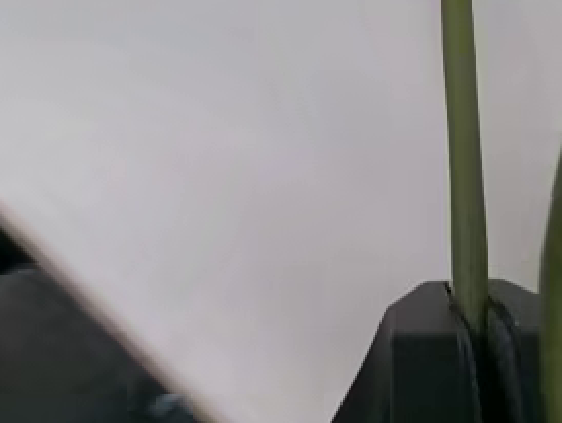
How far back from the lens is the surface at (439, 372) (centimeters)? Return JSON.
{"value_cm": 7.1}
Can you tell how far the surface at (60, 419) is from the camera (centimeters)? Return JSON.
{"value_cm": 34.0}
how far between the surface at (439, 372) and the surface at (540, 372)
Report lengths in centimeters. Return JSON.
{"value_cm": 1.0}
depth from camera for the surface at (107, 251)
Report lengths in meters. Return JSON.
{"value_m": 0.141}
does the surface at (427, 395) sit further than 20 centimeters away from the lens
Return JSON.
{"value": false}
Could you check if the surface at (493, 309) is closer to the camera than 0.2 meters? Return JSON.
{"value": true}
